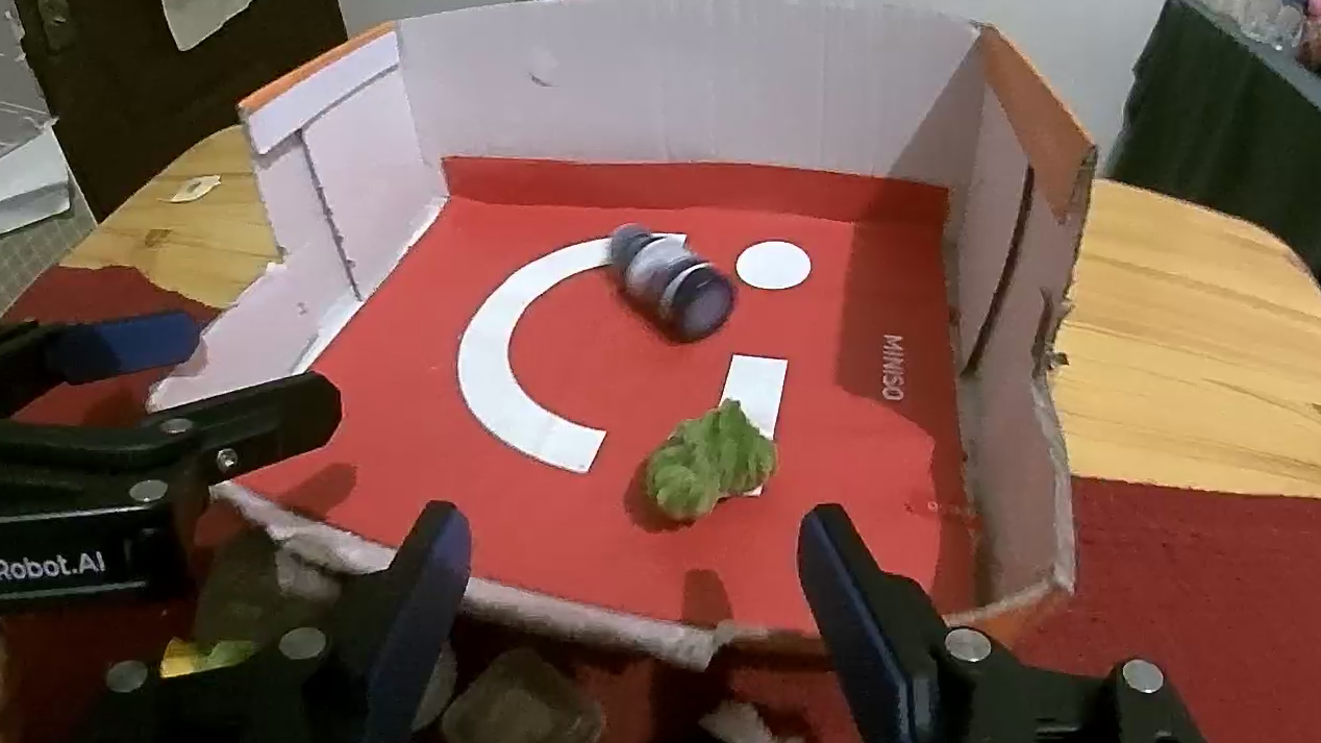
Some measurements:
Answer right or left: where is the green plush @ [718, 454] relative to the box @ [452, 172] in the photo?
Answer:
right
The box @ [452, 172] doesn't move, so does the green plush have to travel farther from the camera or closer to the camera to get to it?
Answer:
farther
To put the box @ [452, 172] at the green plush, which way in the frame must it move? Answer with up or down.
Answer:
down
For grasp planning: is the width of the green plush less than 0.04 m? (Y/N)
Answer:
Y
